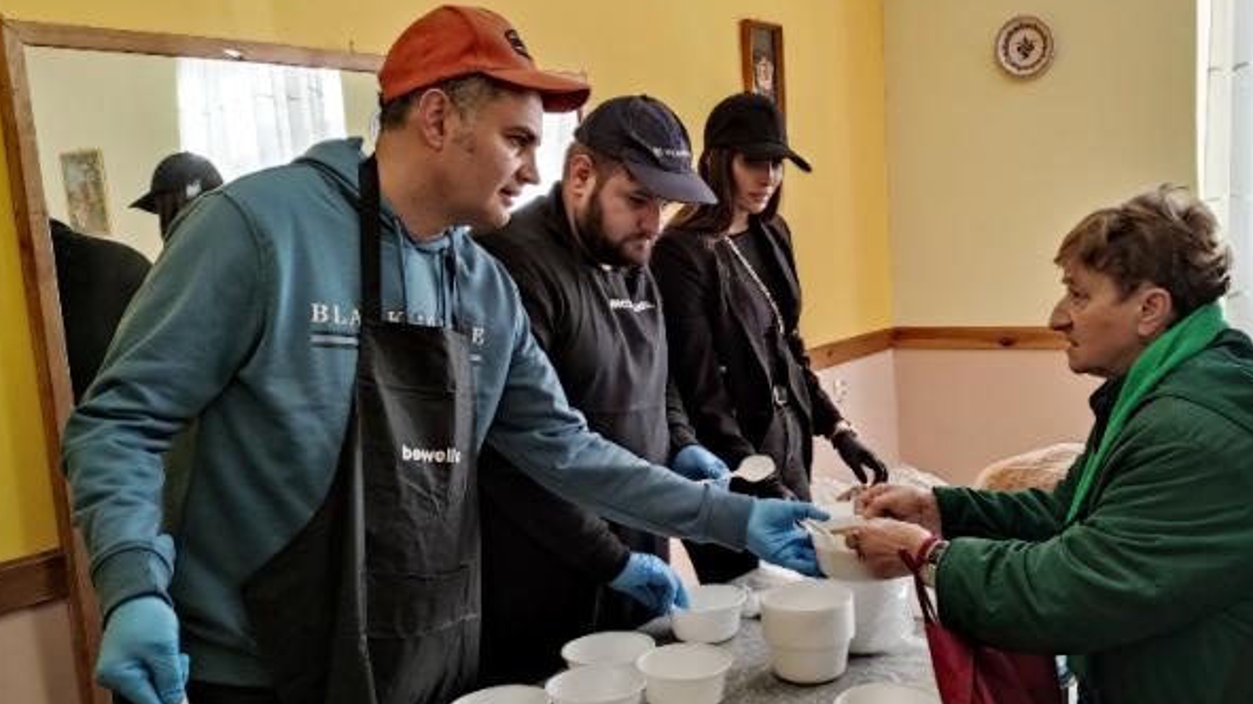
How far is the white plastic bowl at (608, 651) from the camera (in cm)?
173.6
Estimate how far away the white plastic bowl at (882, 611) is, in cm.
175.7
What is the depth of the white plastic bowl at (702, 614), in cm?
181.0
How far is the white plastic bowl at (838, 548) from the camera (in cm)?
168.3
